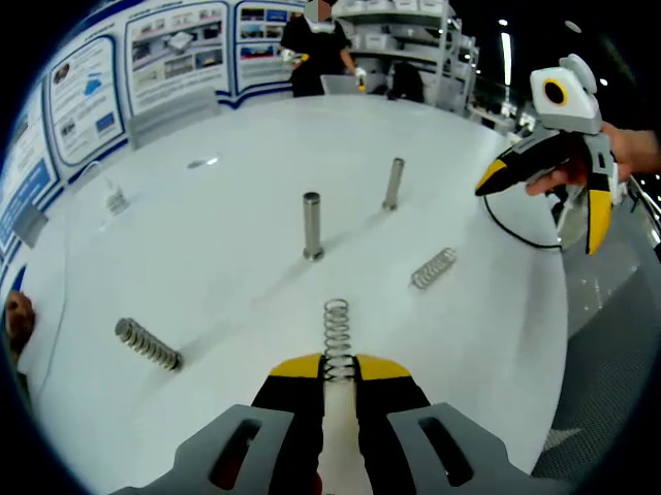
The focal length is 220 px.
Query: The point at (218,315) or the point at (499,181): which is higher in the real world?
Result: point at (499,181)
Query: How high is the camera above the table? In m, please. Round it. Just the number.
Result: 0.14
